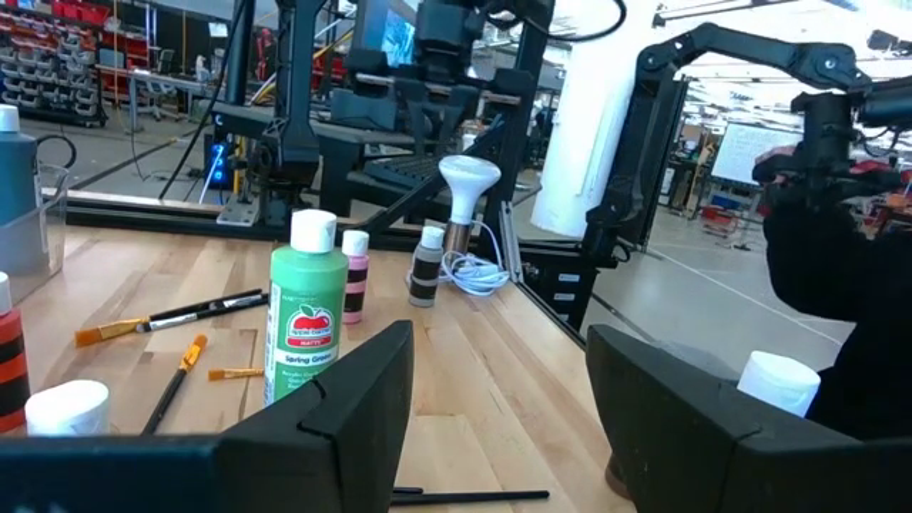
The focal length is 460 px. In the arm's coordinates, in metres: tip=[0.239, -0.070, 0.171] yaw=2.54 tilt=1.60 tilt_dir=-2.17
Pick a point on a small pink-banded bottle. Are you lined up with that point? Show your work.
Small pink-banded bottle: pixel (356, 240)
Going straight down, the gripper lands: below the image
Gap right in the image ~ -0.104 m
Gap up in the image ~ 0.385 m
Image right, in the arm's axes = (cos(yaw), sin(yaw)) = (cos(2.54), sin(2.54)) = (-0.824, 0.566)
Image up, in the arm's axes = (-sin(yaw), cos(yaw)) = (-0.566, -0.824)
Move = gap right * image right + gap up * image up = -0.104 * (-0.824, 0.566) + 0.385 * (-0.566, -0.824) = (-0.132, -0.376) m
New position = tip + move = (0.239, -0.070) + (-0.132, -0.376) = (0.107, -0.446) m
Distance to move = sqrt((-0.132)**2 + (-0.376)**2) = 0.398 m
Lined up (within 0.02 m)? 0.398 >= 0.02, so no
